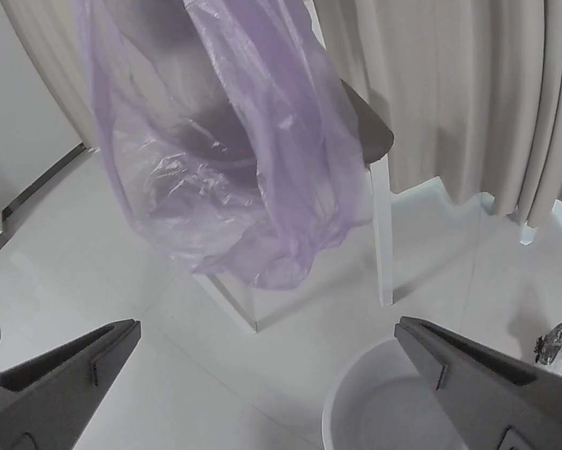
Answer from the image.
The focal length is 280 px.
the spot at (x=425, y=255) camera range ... 67.8 cm
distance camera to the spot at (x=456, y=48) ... 44.0 cm
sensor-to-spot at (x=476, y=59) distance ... 43.2 cm
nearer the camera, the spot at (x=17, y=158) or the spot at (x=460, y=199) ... The spot at (x=460, y=199)
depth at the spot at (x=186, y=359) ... 67.3 cm
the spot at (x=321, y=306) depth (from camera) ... 67.7 cm
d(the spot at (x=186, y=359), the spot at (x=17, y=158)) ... 278.3 cm
